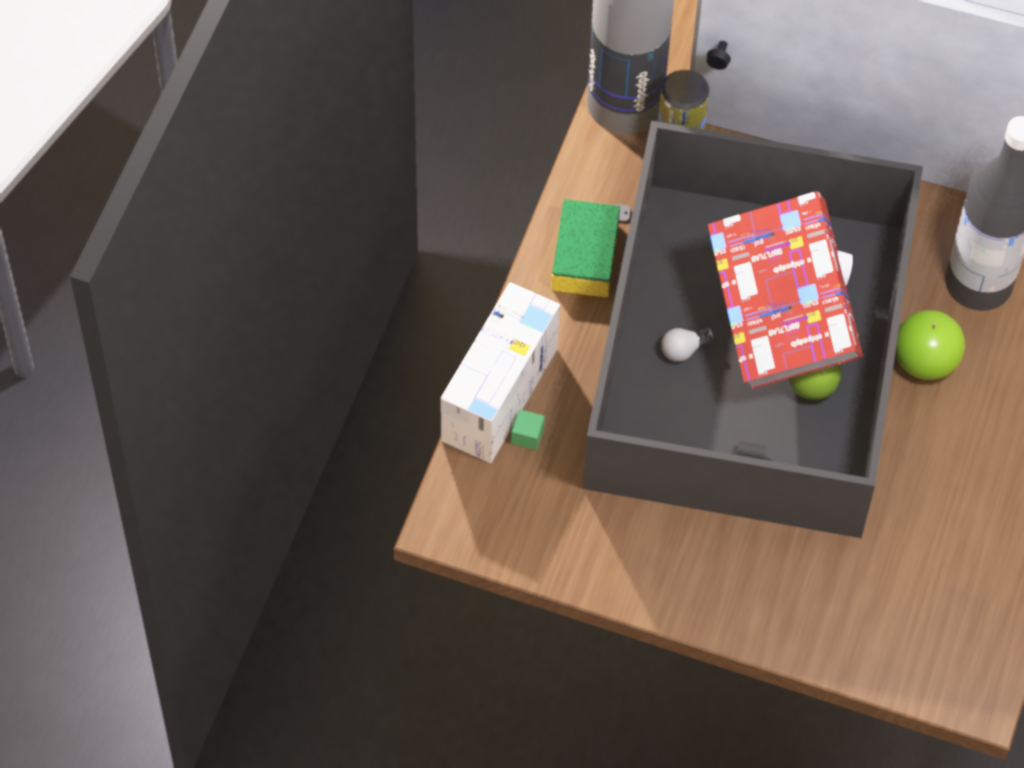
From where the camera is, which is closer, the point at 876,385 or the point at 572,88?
the point at 876,385

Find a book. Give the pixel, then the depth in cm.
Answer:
[785,290], 325.0 cm

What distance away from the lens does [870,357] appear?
3.358m

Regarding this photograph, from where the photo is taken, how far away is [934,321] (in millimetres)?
3305

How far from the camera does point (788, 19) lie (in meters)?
3.295

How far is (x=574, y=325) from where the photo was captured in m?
3.375

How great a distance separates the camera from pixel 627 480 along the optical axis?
10.629 ft

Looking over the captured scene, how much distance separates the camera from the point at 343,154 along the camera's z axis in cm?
380.0

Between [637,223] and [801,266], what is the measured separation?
185 millimetres

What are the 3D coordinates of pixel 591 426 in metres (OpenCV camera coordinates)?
(0.082, 0.044, 3.177)

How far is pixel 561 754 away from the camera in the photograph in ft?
13.317

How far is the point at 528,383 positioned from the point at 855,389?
35.8 centimetres

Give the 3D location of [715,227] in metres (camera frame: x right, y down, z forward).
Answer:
(0.218, -0.168, 3.291)

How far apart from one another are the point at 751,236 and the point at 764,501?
286 millimetres

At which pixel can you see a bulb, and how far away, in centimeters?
(684, 343), 332.4 centimeters

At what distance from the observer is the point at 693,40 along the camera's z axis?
3404 millimetres

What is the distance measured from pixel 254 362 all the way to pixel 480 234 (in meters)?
0.837

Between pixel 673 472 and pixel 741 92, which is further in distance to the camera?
pixel 741 92

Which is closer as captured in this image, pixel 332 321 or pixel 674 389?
pixel 674 389
